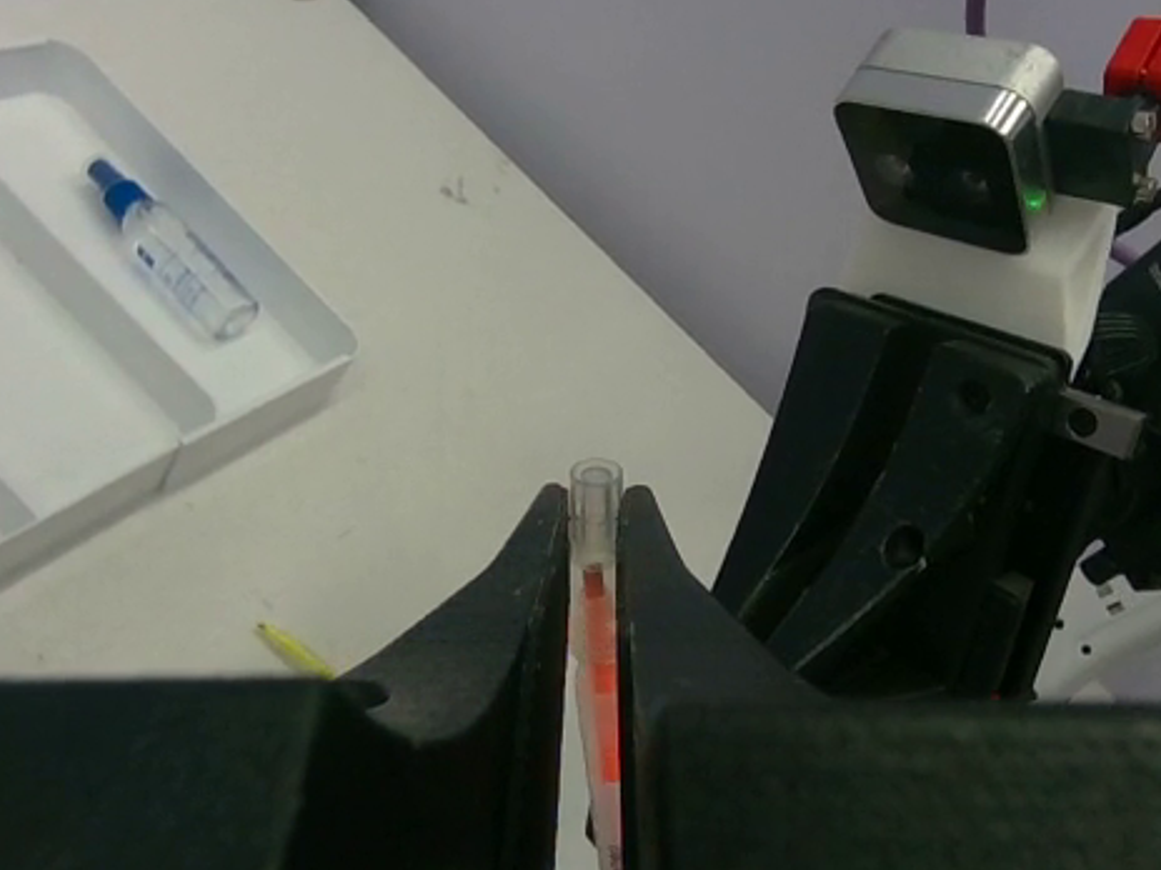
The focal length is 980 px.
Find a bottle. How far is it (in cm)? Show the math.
Pixel: (171, 256)
Endpoints: (87, 174), (243, 329)
Size in pixels = sqrt((243 - 87)^2 + (329 - 174)^2) = 220 px
Real size: about 12.8 cm
Distance = focal length * real size / size in pixels = 980 * 12.8 / 220 = 57.0 cm
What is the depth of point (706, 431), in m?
0.782
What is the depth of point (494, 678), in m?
0.081
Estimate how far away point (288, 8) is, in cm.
80.8
